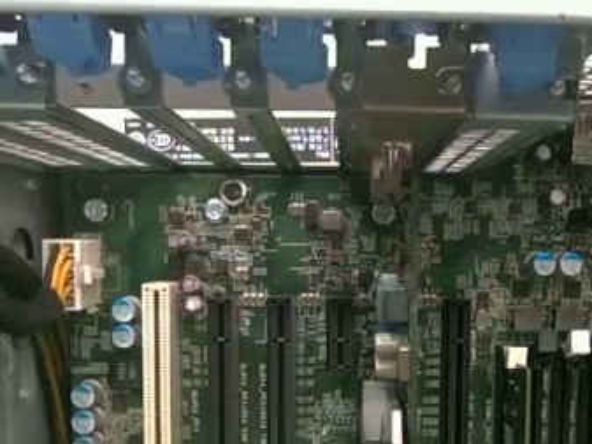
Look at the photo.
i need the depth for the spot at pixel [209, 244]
around 9.8 inches
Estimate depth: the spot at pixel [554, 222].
around 9.4 inches
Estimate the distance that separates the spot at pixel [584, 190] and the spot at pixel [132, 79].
around 6.5 inches
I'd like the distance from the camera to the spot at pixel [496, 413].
around 9.3 inches
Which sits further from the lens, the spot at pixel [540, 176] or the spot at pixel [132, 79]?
the spot at pixel [540, 176]
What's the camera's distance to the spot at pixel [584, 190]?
around 9.4 inches
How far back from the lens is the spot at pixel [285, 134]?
around 6.9 inches
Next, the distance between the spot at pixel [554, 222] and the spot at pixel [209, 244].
around 4.8 inches
